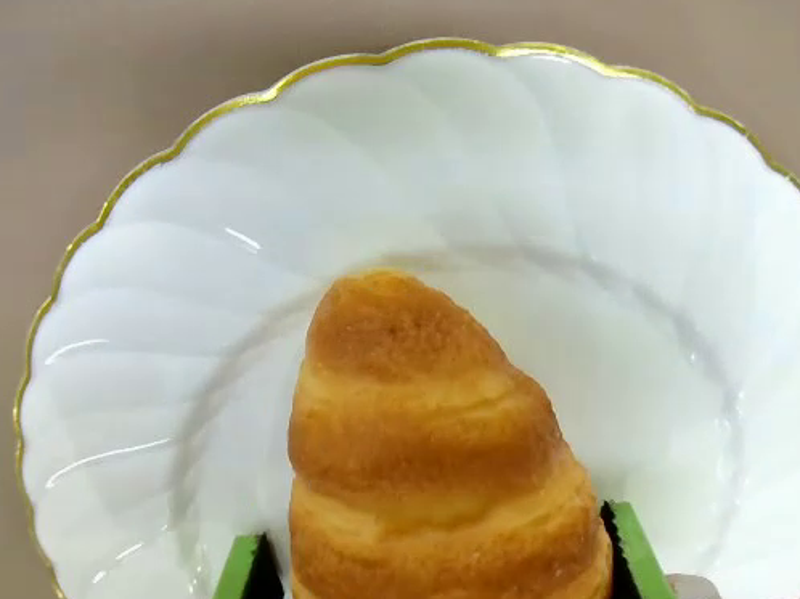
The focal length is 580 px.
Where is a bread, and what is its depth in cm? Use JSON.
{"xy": [434, 517], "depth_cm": 9.6}
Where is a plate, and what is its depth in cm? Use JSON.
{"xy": [675, 268], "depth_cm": 10.5}
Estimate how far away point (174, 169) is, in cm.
9.4
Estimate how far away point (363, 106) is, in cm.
9.1
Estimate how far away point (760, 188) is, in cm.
9.5
